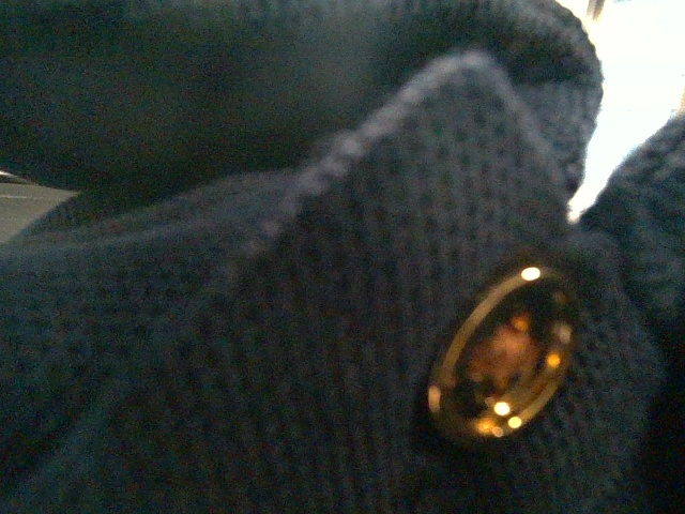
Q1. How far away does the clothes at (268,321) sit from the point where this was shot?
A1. Approx. 5.2 cm

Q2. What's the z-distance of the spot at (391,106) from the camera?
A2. Approx. 5.4 cm

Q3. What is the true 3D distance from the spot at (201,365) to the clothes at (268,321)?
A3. Approx. 0.9 cm

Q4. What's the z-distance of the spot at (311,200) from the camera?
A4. Approx. 5.3 cm

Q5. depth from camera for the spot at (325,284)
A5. Approx. 5.4 cm

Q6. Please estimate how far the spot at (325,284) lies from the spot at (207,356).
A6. Approx. 1.7 cm

